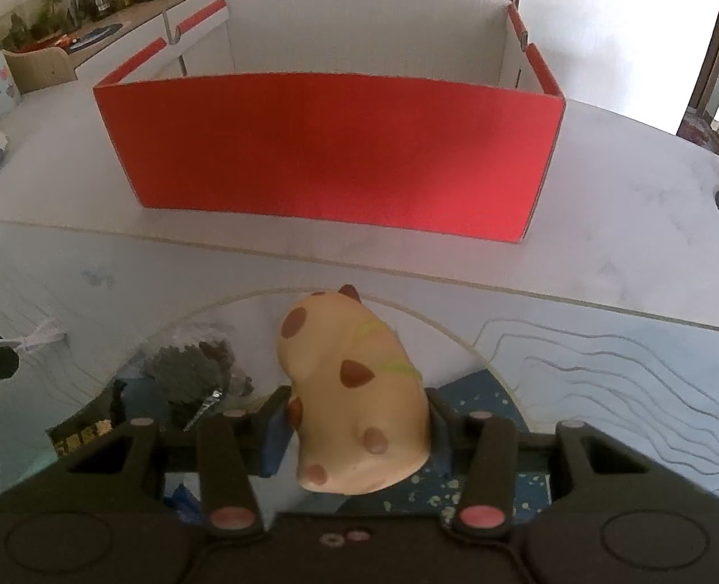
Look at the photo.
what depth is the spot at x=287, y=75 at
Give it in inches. around 7.5 in
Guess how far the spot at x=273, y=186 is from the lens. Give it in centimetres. around 25.8 cm
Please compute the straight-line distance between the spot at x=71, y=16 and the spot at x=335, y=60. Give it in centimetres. around 81.5 cm
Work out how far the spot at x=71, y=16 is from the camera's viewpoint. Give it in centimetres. around 65.0 cm
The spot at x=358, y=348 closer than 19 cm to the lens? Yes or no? yes
